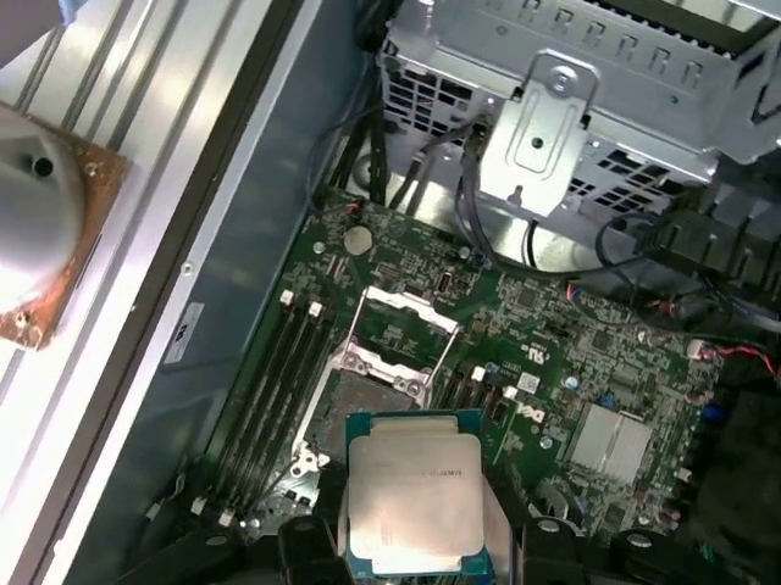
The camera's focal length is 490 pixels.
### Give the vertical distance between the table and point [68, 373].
About 0 cm.

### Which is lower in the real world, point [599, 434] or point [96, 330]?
Point [96, 330].

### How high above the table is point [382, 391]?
About 2 cm.

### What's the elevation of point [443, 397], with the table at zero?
About 2 cm.

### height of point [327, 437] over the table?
About 2 cm.

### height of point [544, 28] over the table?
About 10 cm.

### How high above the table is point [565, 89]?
About 10 cm.

